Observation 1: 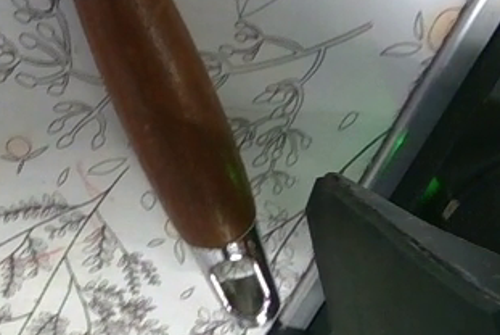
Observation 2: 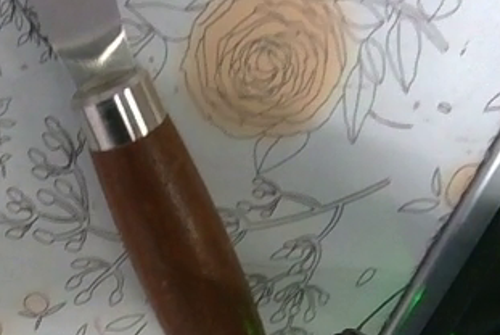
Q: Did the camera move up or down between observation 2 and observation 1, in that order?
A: down
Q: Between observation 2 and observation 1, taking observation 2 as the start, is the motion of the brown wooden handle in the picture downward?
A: no
